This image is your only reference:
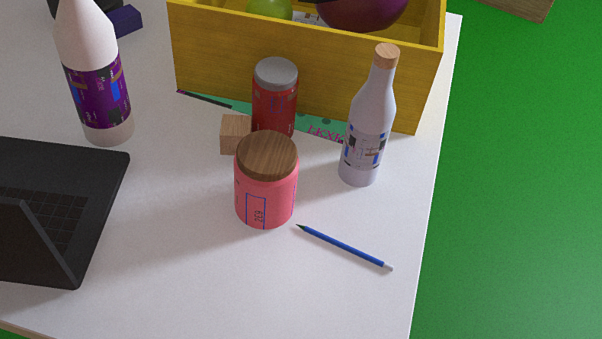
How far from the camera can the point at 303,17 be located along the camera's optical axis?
0.973 metres

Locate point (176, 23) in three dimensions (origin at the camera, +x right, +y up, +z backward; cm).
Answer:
(-18.5, 21.7, -81.8)

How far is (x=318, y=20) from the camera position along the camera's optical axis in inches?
38.16

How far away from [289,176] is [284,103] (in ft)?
0.465

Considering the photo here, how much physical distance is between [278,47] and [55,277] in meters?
0.433

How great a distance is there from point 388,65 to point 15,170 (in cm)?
53.6

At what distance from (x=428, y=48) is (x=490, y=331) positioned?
0.972 m

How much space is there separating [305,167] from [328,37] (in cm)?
19.4

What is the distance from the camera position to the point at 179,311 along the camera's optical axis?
676 millimetres

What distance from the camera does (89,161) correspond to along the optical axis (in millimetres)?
796

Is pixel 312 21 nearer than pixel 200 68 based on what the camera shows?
No

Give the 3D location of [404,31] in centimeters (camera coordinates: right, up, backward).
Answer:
(19.9, 26.6, -106.7)

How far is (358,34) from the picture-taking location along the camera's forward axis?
776 millimetres

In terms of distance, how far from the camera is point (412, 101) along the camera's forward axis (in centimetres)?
84.2

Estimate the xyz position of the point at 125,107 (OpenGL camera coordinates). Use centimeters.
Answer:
(-25.6, 9.1, -80.1)

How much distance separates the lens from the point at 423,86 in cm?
81.6

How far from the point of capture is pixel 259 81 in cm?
76.8

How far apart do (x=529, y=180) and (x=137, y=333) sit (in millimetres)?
1497

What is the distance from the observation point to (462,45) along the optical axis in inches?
88.28
